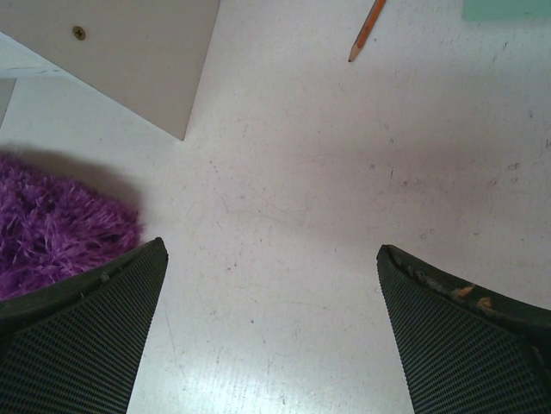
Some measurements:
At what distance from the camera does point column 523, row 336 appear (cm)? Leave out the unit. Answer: 6.3
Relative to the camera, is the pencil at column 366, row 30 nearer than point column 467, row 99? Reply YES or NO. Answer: NO
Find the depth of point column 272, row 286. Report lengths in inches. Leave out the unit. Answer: 10.0
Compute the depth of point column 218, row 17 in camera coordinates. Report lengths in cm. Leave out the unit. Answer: 33.1
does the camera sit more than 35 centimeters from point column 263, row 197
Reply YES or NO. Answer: NO
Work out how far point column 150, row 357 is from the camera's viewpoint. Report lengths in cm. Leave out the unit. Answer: 28.4
